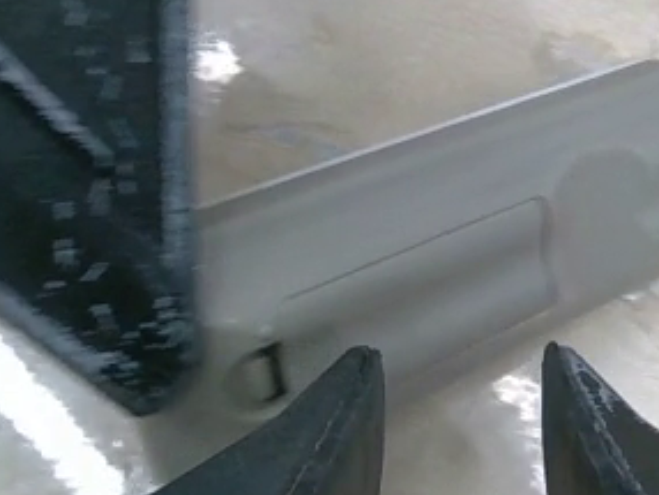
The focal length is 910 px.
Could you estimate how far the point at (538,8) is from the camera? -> Somewhere near 23.2 cm.
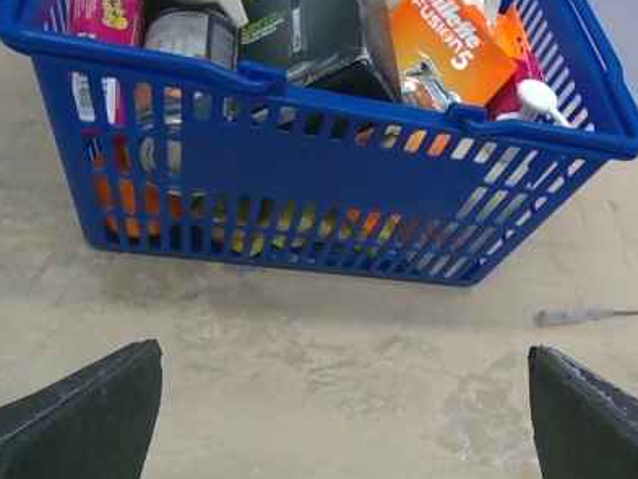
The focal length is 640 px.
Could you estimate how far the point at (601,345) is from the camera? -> Somewhere near 54.8 cm.
